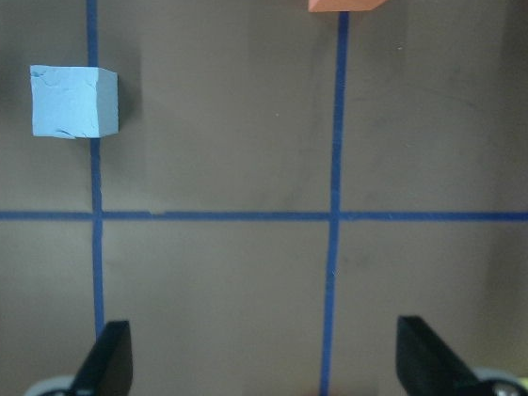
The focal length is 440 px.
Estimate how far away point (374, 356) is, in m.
0.475
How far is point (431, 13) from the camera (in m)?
0.416
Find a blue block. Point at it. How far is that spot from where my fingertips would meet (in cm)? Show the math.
Where the fingertips would meet: at (260, 327), depth ≈ 16.0 cm
Blue block: at (74, 99), depth ≈ 37.6 cm
Forward = object depth - fingertip depth = 37.6 - 16.0 = 21.6 cm
Right of the fingertips ≈ -14.4 cm
Down from the fingertips ≈ -11.9 cm
Distance = sqrt(forward^2 + right^2 + down^2) = sqrt(21.6^2 + (-14.4)^2 + (-11.9)^2) = 28.6 cm
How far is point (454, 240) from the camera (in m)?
0.452
